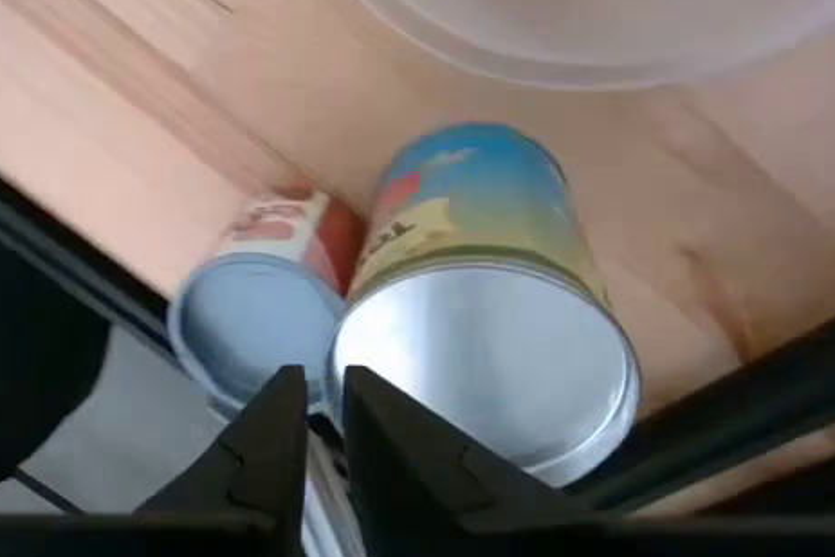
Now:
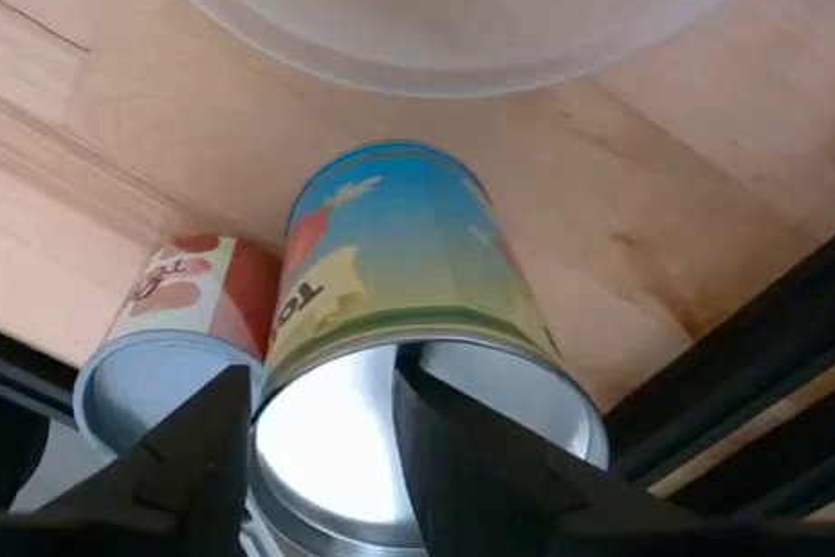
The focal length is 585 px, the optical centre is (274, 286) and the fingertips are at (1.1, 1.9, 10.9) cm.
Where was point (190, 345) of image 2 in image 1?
[280, 274]
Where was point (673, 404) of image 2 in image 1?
[706, 419]
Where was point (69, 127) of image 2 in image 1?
[200, 74]
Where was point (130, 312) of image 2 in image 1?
[233, 238]
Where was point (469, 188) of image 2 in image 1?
[552, 172]
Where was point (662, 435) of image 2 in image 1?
[692, 444]
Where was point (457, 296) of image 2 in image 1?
[532, 244]
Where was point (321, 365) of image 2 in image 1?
[406, 279]
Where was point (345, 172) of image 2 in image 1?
[443, 141]
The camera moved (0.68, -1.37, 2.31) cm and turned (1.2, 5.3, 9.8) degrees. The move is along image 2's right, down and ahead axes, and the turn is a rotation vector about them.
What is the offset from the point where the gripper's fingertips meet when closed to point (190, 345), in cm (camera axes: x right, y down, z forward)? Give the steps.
Same point in image 1: (280, 274)
Lens distortion: small
With the camera's turn undone = (280, 274) rotated by (-1.2, -5.3, -9.8) degrees = (225, 290)
Shift in y = 290 - 345 = -55 px
Pixels from centre = 290 - 286 = 4 px
Depth = (focal length * move down - pixels from centre * move ahead) / shift = (585 * (-1.37) - 4 * 2.31) / (-55) = (-801.45 - 9.24) / (-55) = -810.69 / (-55) = 14.7 cm
Right of the camera = (x - centre x) * depth / focal length = (190 - 274) * 14.7 / 585 = -2.1 cm
Down from the camera = (y - centre y) * depth / focal length = (345 - 286) * 14.7 / 585 = 1.5 cm
From the fingertips = (right, down, depth) - fingertips = (-2.1, 1.5, 14.7) - (1.1, 1.9, 10.9) = (-3.2, -0.4, 3.8) cm
Between the fingers? no
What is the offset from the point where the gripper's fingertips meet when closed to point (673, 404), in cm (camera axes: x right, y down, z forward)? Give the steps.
Same point in image 1: (706, 419)
Lens distortion: small
With the camera's turn undone = (706, 419) rotated by (-1.2, -5.3, -9.8) degrees = (645, 356)
Shift in y = 356 - 404 = -48 px
Pixels from centre = 356 - 286 = 70 px
Depth = (focal length * move down - pixels from centre * move ahead) / shift = (585 * (-1.37) - 70 * 2.31) / (-48) = (-801.45 - 161.7) / (-48) = -963.15 / (-48) = 20.1 cm
Right of the camera: about 13.9 cm
Down from the camera: about 4.1 cm
From the fingertips = (right, down, depth) - fingertips = (13.9, 4.1, 20.1) - (1.1, 1.9, 10.9) = (12.8, 2.2, 9.2) cm
Between the fingers? no
